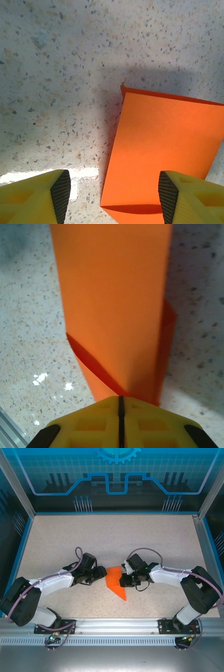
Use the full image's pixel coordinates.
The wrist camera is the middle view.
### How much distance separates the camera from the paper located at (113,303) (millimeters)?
approximately 105mm

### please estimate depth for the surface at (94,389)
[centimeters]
approximately 14cm

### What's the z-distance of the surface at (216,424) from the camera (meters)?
approximately 0.09m

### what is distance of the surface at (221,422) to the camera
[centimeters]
approximately 9cm

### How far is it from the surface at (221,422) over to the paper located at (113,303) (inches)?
approximately 3in

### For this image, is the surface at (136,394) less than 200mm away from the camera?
yes

